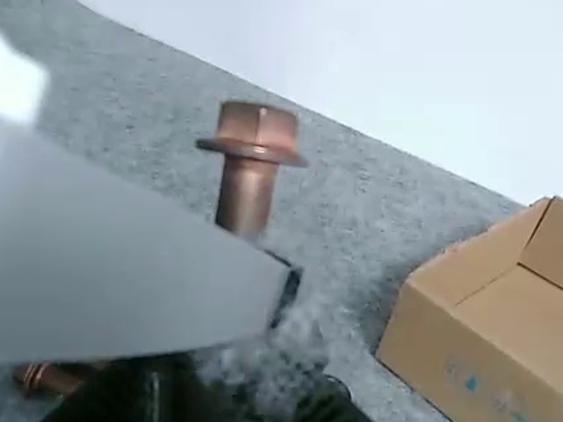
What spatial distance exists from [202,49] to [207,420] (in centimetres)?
50.3

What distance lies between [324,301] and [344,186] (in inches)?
5.05

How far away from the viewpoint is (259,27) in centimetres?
52.9

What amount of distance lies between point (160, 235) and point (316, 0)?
1.454 feet

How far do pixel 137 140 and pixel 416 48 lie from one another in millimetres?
218

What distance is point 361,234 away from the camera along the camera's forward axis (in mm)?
378

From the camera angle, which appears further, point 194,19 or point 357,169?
point 194,19

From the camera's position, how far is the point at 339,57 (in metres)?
0.50

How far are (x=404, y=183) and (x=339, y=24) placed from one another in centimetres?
14.2

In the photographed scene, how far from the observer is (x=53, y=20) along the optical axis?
589 millimetres

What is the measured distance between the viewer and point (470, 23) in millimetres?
436

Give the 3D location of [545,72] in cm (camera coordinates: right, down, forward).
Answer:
(17.7, -9.3, 42.2)

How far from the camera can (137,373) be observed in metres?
0.11

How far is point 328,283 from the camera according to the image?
331mm

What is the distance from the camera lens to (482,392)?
0.830 ft

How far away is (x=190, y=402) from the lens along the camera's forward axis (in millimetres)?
111

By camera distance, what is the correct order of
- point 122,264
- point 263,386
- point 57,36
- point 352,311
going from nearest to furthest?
point 122,264 < point 263,386 < point 352,311 < point 57,36

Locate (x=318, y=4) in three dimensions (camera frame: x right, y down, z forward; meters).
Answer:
(0.029, -0.165, 0.492)

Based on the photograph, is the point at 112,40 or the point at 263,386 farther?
the point at 112,40

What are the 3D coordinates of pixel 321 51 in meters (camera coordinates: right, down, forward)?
(0.033, -0.132, 0.506)

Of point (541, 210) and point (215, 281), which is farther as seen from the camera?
point (541, 210)

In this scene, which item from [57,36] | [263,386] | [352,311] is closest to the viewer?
[263,386]

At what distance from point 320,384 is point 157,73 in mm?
460
